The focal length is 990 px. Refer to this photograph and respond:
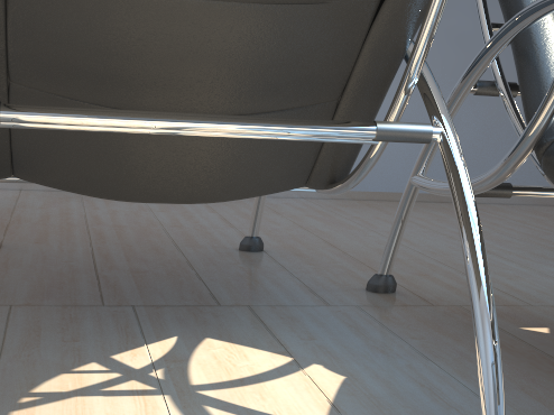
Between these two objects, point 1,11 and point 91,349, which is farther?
point 91,349

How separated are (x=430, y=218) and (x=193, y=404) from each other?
2679 mm

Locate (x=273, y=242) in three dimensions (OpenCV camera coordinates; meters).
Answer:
(-0.01, 0.11, 3.16)

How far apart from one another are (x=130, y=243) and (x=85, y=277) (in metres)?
0.56

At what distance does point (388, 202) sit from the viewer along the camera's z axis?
4608 millimetres

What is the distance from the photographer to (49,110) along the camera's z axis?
1369 mm

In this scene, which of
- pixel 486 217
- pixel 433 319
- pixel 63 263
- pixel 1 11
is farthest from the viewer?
pixel 486 217

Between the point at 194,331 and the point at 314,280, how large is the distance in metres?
0.64

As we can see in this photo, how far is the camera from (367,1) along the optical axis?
148 centimetres

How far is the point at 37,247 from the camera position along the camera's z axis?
9.35 feet

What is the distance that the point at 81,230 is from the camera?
322 centimetres

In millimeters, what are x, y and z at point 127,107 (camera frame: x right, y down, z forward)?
(-242, -163, 1618)

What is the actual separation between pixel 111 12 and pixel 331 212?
272cm

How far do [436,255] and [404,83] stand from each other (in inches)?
64.9

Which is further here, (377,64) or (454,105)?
(454,105)

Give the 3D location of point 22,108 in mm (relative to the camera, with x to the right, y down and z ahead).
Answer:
(-345, -135, 1362)

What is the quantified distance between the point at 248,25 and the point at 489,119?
3.46 meters

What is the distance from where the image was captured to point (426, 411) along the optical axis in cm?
152

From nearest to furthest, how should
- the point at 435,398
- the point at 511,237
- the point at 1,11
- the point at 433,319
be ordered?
the point at 1,11, the point at 435,398, the point at 433,319, the point at 511,237

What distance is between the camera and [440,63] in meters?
4.66

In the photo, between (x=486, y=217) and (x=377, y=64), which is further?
(x=486, y=217)

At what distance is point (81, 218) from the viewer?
351 centimetres

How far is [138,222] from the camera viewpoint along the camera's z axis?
3473 mm
